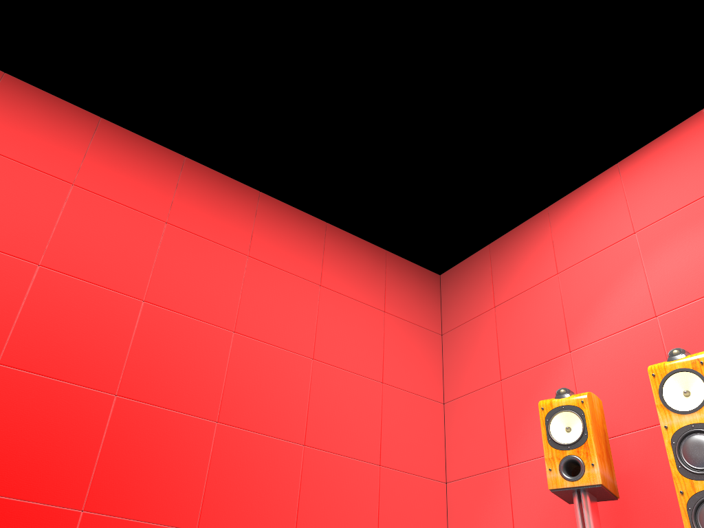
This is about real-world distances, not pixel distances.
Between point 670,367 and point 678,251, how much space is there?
989 mm

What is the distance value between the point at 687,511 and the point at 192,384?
2.15 metres

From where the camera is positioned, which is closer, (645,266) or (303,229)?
(645,266)

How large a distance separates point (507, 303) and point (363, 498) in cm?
145

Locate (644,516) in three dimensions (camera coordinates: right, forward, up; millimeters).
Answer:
(1247, 2600, -1077)

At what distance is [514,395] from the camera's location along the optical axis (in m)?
3.46

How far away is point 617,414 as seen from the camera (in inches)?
113

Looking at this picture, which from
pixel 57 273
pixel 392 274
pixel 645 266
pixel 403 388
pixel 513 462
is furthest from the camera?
pixel 392 274

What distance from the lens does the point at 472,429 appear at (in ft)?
12.0

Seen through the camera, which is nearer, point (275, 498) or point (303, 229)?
point (275, 498)

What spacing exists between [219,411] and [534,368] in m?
1.73

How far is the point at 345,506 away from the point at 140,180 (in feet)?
6.81

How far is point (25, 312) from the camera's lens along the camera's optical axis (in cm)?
271

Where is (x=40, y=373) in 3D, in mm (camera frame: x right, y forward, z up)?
(-1343, 2632, -473)

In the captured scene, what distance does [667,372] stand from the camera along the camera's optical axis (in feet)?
7.07

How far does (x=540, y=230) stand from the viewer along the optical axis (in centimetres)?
379

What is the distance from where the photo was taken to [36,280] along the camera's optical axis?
2797 millimetres

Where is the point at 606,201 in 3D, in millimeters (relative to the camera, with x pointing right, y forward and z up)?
(1430, 3422, 349)

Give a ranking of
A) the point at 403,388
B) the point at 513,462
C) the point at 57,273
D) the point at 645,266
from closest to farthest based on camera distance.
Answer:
the point at 57,273 → the point at 645,266 → the point at 513,462 → the point at 403,388

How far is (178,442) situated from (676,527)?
7.13 feet

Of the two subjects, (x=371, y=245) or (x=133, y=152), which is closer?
(x=133, y=152)

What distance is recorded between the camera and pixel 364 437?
11.4 ft

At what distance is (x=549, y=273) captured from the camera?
3586 mm
